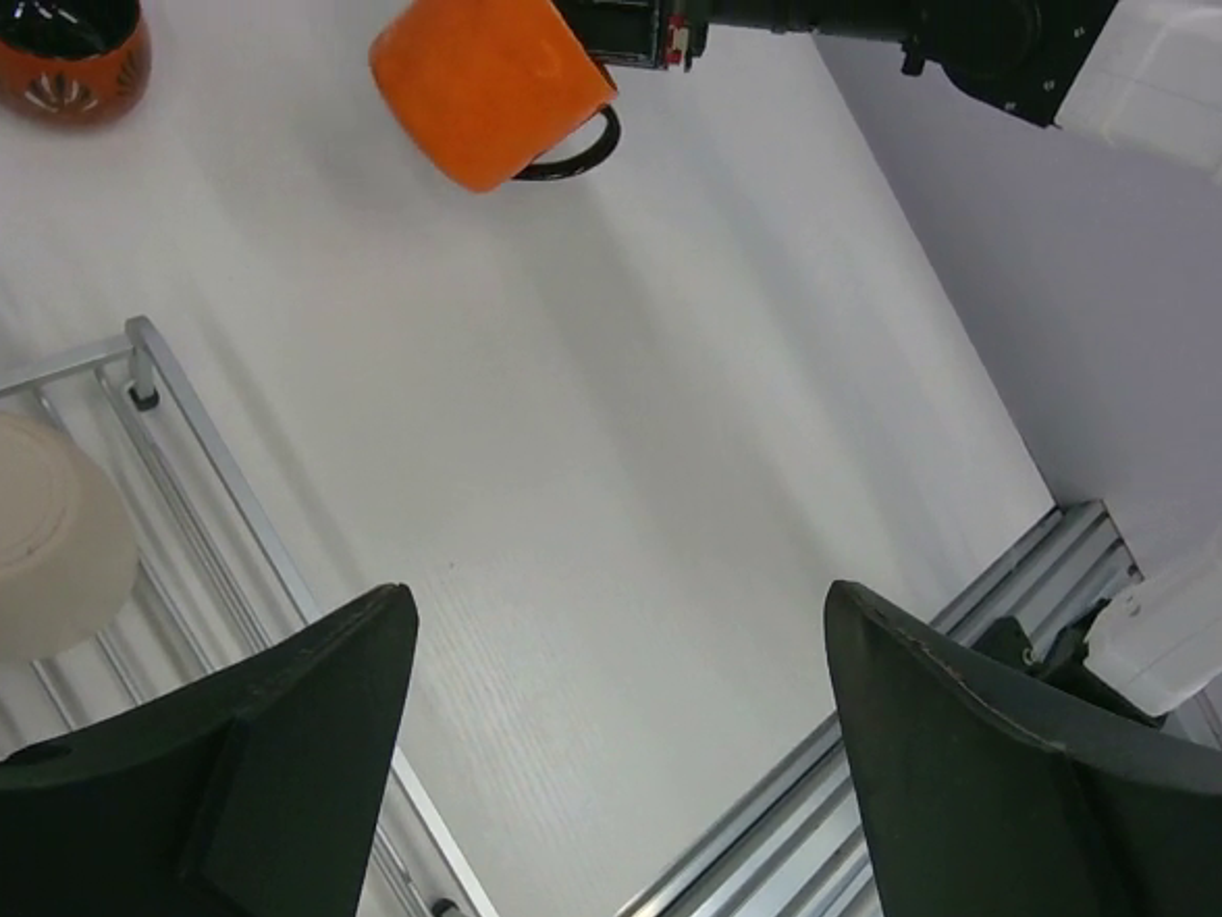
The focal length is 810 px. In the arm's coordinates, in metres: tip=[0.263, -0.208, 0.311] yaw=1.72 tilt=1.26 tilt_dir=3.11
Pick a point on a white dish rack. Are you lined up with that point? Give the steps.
White dish rack: pixel (219, 593)
Spot straight below the gripper: (327, 715)
Error right in the picture ≈ -0.057 m
Error up in the picture ≈ 0.053 m
Picture right, in the arm's axes = (cos(yaw), sin(yaw)) = (cos(1.72), sin(1.72)) = (-0.149, 0.989)
Picture up, in the arm's axes = (-sin(yaw), cos(yaw)) = (-0.989, -0.149)
Move = error right × picture right + error up × picture up = -0.057 × (-0.149, 0.989) + 0.053 × (-0.989, -0.149) = (-0.044, -0.064) m
New position = tip + move = (0.263, -0.208) + (-0.044, -0.064) = (0.219, -0.272) m
Length of the move = √((-0.044)² + (-0.064)²) = 0.078 m
Lined up (within 0.02 m)? 0.078 ≥ 0.02, so no
